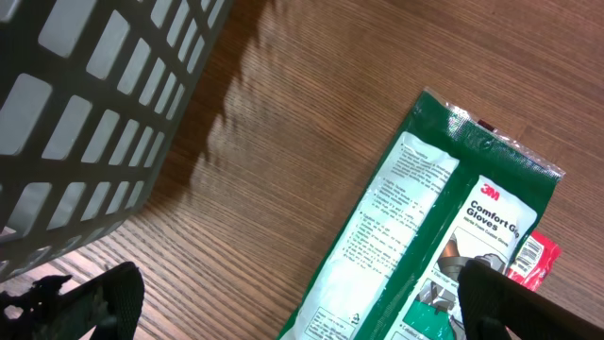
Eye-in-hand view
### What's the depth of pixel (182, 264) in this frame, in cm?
25.7

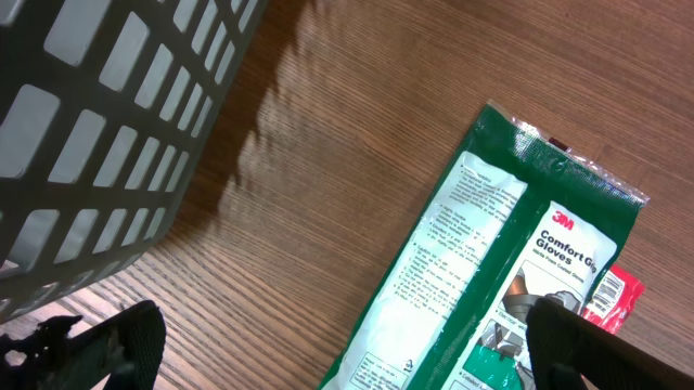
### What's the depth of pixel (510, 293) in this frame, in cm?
24.1

